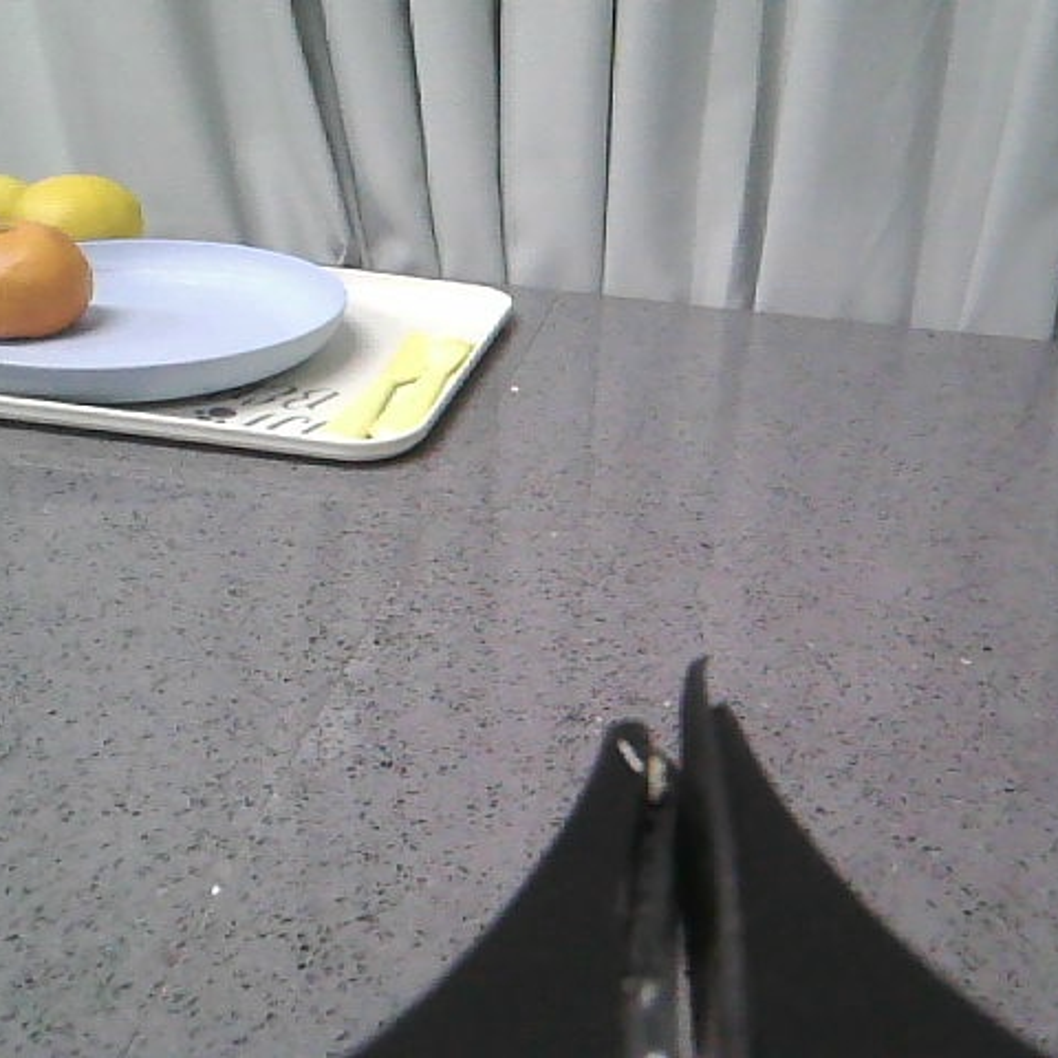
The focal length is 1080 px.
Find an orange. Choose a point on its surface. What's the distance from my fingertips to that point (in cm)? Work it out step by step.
Where the fingertips would meet: pixel (682, 801), depth ~ 11.7 cm
Orange: pixel (23, 274), depth ~ 57.5 cm
Forward = object depth - fingertip depth = 57.5 - 11.7 = 45.8 cm
Right of the fingertips ~ -33.4 cm
Down from the fingertips ~ -15.2 cm
Straight-line distance = sqrt(forward**2 + right**2 + down**2) = sqrt(45.8**2 + (-33.4)**2 + (-15.2)**2) = 58.7 cm
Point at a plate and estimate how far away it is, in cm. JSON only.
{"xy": [188, 318], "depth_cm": 66.5}
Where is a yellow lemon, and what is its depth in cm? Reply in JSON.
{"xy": [91, 208], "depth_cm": 69.2}
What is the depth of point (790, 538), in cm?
49.1
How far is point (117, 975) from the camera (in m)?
0.27
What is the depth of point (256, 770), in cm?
33.2
